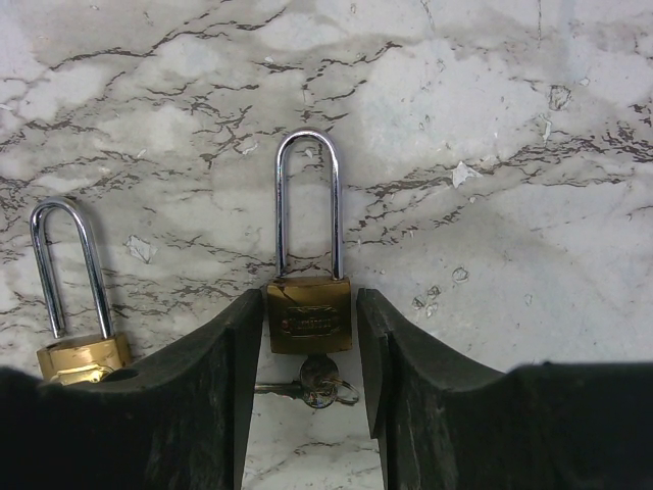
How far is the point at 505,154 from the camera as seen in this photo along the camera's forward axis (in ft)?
0.476

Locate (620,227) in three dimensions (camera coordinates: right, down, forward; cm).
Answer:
(11.0, -0.7, 14.9)

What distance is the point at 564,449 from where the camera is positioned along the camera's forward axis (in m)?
0.030

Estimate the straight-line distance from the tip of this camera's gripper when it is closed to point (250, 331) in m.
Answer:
0.036

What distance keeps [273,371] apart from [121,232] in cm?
7.8

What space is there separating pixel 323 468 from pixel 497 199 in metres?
0.127

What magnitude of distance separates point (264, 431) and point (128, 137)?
0.125 m

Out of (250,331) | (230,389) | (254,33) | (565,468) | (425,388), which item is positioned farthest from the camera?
(254,33)

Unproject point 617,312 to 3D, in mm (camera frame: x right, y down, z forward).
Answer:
(112, 26, 154)

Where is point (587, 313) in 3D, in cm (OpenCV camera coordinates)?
(10.0, 2.6, 15.4)

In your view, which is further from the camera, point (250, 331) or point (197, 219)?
point (197, 219)

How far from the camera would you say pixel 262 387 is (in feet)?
0.520

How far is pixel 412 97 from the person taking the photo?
142mm

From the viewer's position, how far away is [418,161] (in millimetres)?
146

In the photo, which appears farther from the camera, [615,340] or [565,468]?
[615,340]

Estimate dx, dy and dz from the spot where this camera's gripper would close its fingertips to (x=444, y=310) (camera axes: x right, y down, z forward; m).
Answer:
(0.051, 0.006, 0.005)

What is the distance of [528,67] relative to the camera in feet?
0.461

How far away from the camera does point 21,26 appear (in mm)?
139

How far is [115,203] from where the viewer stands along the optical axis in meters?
0.148

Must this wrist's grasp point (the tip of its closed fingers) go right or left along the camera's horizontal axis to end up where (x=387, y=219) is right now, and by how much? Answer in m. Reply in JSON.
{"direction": "right", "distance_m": 0.029}

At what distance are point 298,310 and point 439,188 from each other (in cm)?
6.8

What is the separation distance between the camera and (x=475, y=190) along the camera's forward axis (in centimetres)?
14.7

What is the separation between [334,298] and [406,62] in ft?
0.284

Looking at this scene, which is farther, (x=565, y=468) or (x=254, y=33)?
(x=254, y=33)

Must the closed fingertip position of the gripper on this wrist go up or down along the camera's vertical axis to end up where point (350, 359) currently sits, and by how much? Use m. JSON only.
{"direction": "down", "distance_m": 0.026}

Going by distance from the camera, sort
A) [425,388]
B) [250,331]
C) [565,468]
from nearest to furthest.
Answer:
[565,468] < [425,388] < [250,331]
